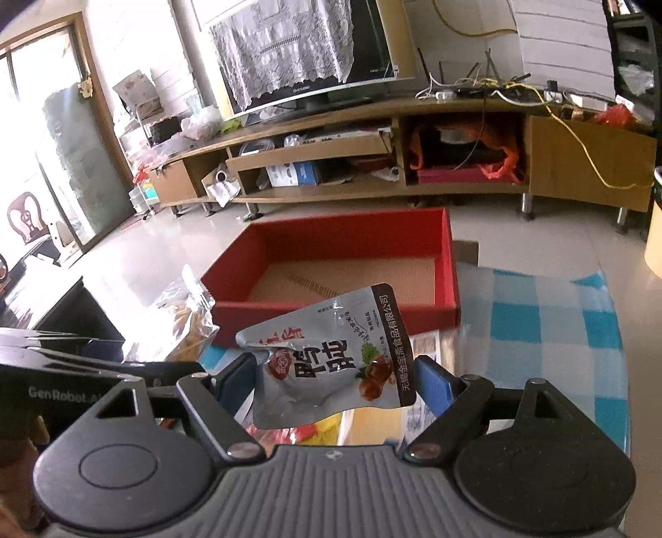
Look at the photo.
Distance (the red box near (449, 269), the blue-and-white checked cloth near (538, 331)): 116 mm
the grey foil pouch near (331, 356)–the spot at (119, 138) distance: 2450 mm
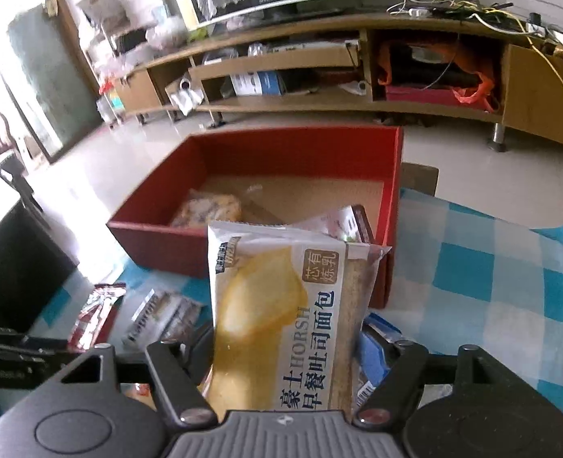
Distance (the spot at (354, 352), the bread packet near (277, 311)): 37 mm
the spot at (169, 261)–the spot at (421, 202) distance: 275 mm
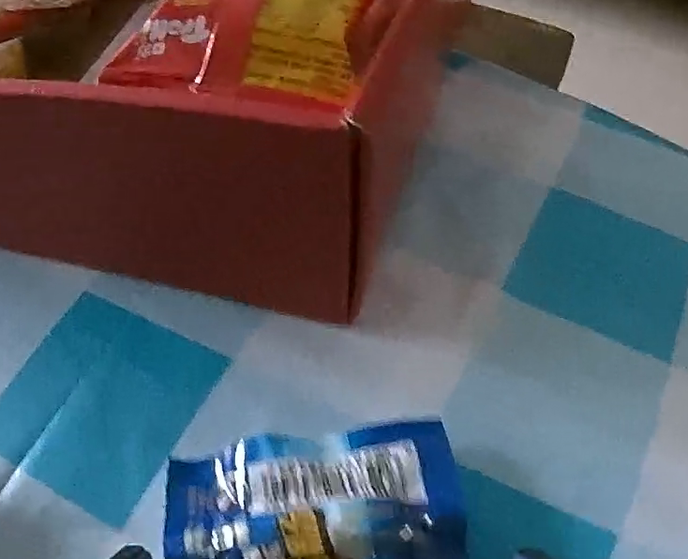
Distance (the spot at (617, 297), the red box near (97, 179)): 151 mm
the red-and-yellow packet near (266, 19)–the spot at (214, 539) distance: 141 mm
